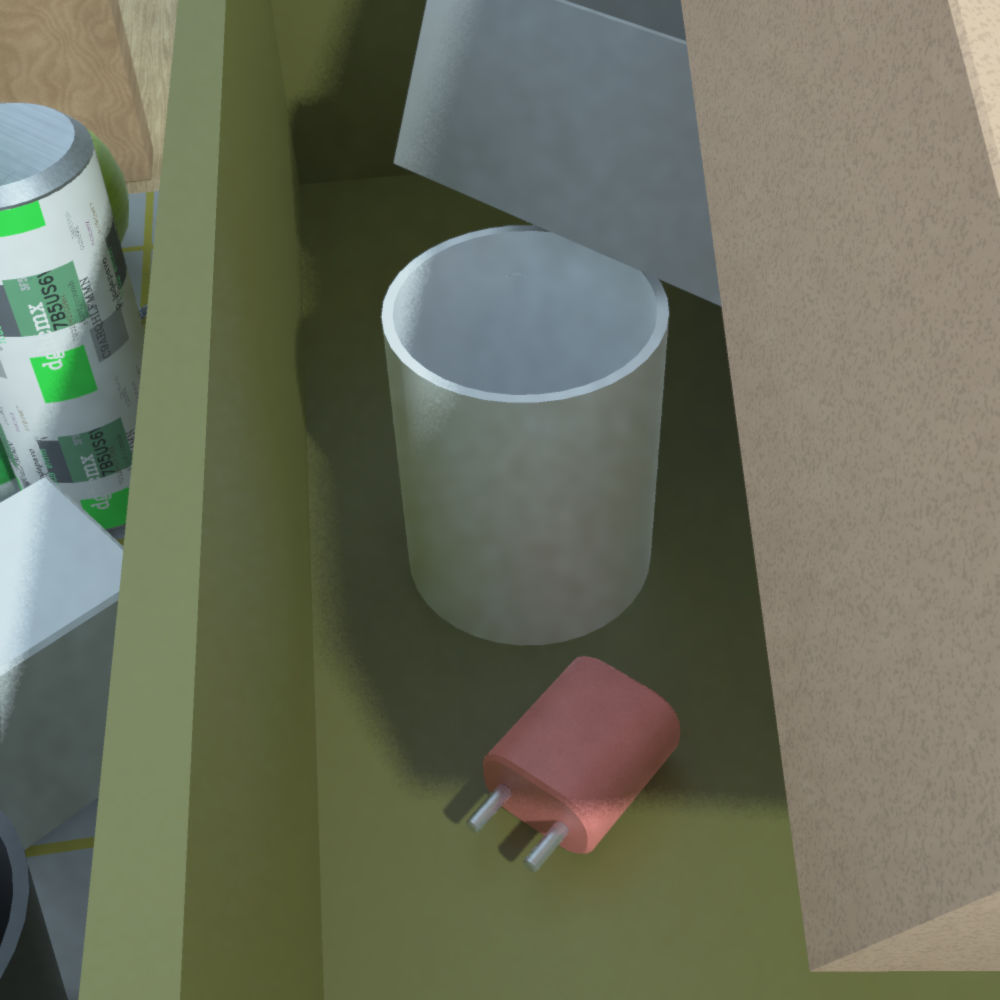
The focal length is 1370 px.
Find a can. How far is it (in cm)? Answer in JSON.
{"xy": [65, 316], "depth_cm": 39.5}
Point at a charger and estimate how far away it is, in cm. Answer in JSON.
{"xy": [578, 758], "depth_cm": 35.9}
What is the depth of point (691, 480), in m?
0.47
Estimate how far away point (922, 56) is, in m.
0.18
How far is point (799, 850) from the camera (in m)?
0.21
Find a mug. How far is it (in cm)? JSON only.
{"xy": [526, 469], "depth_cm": 36.4}
